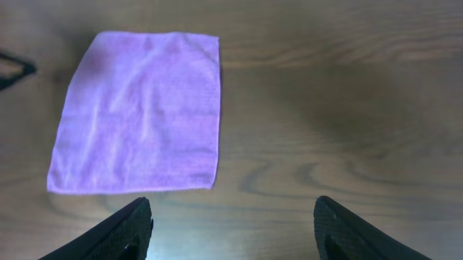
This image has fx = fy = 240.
Question: In gripper-forward terms, how far away is the cloth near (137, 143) from the tips?
[A] 6.5 inches
[B] 11.0 inches
[C] 18.8 inches
Answer: B

Question: The cloth is on the left or the right of the end effector?
[A] right
[B] left
Answer: B

